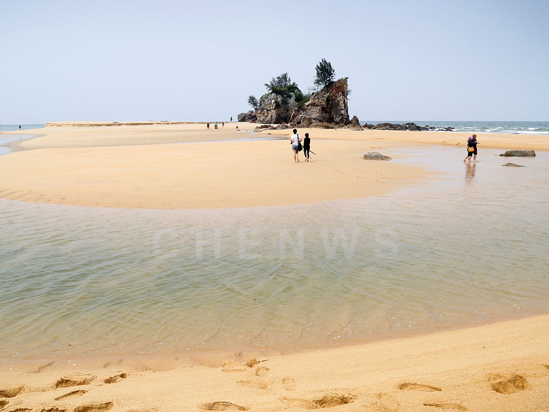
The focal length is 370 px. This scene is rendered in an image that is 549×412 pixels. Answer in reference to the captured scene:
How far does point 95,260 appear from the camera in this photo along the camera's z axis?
6.93 metres

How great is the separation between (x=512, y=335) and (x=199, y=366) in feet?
11.2

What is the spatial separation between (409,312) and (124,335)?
367cm

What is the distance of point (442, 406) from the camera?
278 centimetres

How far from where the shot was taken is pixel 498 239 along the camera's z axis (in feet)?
26.0

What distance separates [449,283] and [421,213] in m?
4.57

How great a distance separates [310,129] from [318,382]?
61.9 m

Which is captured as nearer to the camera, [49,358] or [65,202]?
[49,358]

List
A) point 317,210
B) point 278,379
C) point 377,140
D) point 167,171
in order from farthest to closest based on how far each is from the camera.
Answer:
1. point 377,140
2. point 167,171
3. point 317,210
4. point 278,379

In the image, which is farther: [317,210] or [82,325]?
[317,210]

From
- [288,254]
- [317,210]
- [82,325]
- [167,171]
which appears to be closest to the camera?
[82,325]

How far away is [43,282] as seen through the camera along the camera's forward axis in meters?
5.95

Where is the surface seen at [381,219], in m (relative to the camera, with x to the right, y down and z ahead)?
(2.77, 0.34, 9.75)

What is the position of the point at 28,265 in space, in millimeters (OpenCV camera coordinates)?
(-4471, 1078, 6636)

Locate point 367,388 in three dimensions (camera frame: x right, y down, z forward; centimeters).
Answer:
(78, 153, 315)

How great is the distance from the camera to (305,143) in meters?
20.9

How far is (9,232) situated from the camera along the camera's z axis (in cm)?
854

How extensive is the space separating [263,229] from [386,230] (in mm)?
2845

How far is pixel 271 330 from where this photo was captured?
460 centimetres

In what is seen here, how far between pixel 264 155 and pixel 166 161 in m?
6.26

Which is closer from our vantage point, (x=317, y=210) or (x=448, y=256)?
(x=448, y=256)

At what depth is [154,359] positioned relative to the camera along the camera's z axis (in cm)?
401

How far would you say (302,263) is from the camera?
6.79 m
